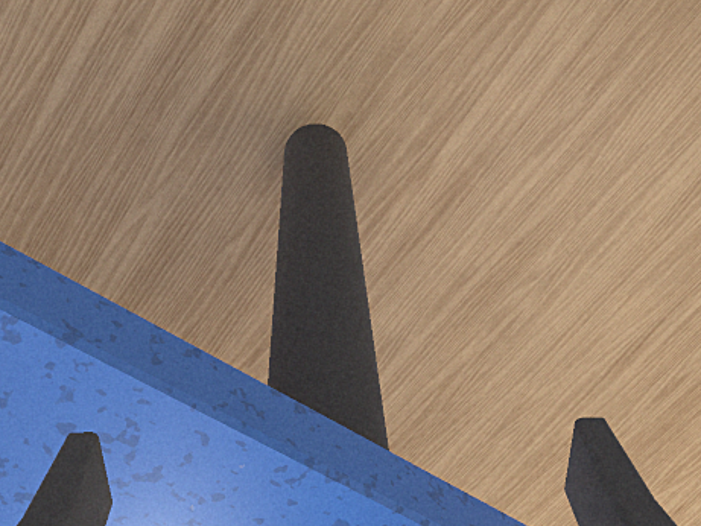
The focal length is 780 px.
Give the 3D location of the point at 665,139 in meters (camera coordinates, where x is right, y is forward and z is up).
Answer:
(0.453, 1.129, 0.178)

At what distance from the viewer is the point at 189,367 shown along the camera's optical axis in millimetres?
227

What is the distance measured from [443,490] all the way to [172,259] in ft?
3.171

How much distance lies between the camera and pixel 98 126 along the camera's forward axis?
3.533 ft

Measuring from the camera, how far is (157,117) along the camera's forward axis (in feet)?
3.528

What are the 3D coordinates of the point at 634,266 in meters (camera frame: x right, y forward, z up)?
(0.445, 1.225, -0.006)

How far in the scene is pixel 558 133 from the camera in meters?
1.116

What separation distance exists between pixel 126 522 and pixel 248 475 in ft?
0.137

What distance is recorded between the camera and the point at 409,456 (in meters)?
1.382

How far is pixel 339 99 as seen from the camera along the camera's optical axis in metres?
1.077

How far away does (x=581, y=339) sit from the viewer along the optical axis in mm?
1283

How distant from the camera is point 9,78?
1.040 metres

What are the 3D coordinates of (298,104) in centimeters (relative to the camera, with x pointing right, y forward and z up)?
(-7.2, 107.7, 22.0)

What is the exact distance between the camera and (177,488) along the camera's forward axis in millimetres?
230
